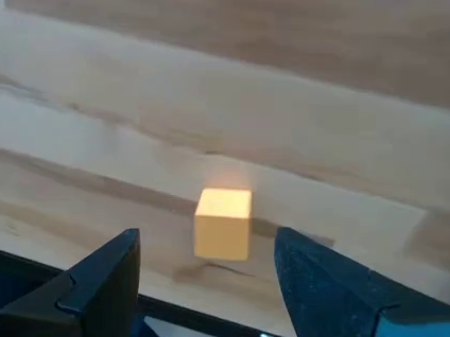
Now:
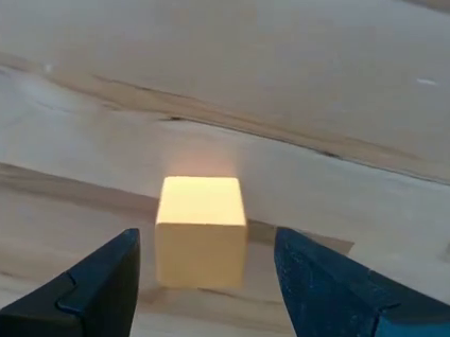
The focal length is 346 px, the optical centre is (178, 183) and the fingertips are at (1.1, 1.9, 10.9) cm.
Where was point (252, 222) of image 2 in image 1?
[257, 219]
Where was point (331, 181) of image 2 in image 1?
[315, 195]
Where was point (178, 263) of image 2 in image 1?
[206, 239]
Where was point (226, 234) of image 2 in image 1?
[235, 222]
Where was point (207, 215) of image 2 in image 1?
[228, 212]
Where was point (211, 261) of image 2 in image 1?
[226, 238]
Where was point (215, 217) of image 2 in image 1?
[230, 212]
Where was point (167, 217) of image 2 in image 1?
[202, 212]
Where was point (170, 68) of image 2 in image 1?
[209, 123]
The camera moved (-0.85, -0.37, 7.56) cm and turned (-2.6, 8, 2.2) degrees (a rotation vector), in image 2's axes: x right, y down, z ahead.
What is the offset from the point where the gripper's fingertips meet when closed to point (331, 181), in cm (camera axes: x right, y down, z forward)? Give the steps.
In image 1: (315, 195)
Lens distortion: small
Corrected for the turn = (315, 195) rotated by (2.6, -8, -2.2) degrees = (262, 175)
Shift in x = 262 - 331 = -69 px
Pixels from centre = 262 - 178 = 84 px
Depth = (focal length * move right - pixels from centre * move ahead) / shift = (346 * (-0.85) - 84 * 7.56) / (-69) = (-294.1 - 635.04) / (-69) = -929.14 / (-69) = 13.5 cm
Right of the camera = (x - centre x) * depth / focal length = (331 - 178) * 13.5 / 346 = 6.0 cm
Down from the camera = (y - centre y) * depth / focal length = (181 - 183) * 13.5 / 346 = -0.1 cm
From the fingertips = (right, down, depth) - fingertips = (6.0, -0.1, 13.5) - (1.1, 1.9, 10.9) = (4.9, -2.0, 2.6) cm
Between the fingers? no
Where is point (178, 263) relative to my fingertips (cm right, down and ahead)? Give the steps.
In image 1: (206, 239)
Lens distortion: small
Corrected for the turn = (206, 239) rotated by (2.6, -8, -2.2) degrees = (159, 223)
Shift in y = 223 - 263 = -40 px
Pixels from centre = 223 - 183 = 40 px
Depth = (focal length * move down - pixels from centre * move ahead) / shift = (346 * (-0.37) - 40 * 7.56) / (-40) = (-128.02 - 302.4) / (-40) = -430.42 / (-40) = 10.8 cm
Right of the camera = (x - centre x) * depth / focal length = (178 - 178) * 10.8 / 346 = 0.0 cm
Down from the camera = (y - centre y) * depth / focal length = (263 - 183) * 10.8 / 346 = 2.5 cm
From the fingertips = (right, down, depth) - fingertips = (0.0, 2.5, 10.8) - (1.1, 1.9, 10.9) = (-1.1, 0.6, -0.1) cm
Between the fingers? yes
